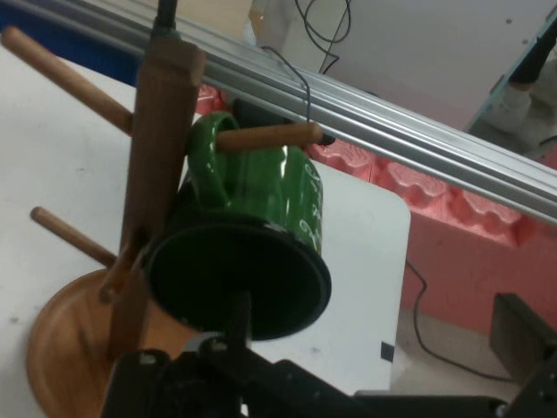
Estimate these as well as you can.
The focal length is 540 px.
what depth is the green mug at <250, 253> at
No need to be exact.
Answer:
28 centimeters
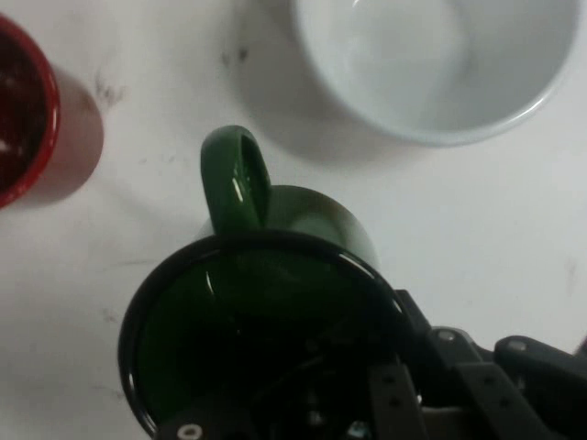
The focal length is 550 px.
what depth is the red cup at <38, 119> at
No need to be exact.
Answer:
32 centimeters
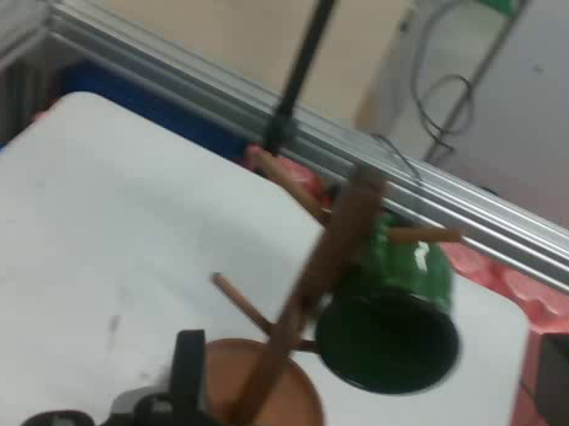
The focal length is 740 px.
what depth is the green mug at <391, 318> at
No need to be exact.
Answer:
48 centimeters
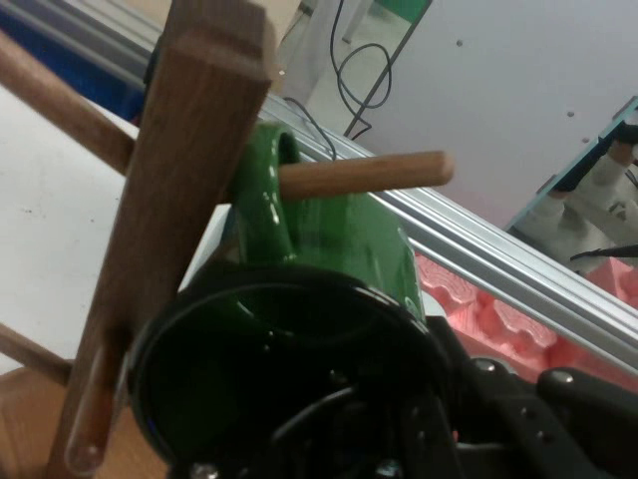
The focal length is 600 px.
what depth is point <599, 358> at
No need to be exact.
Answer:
89 centimeters
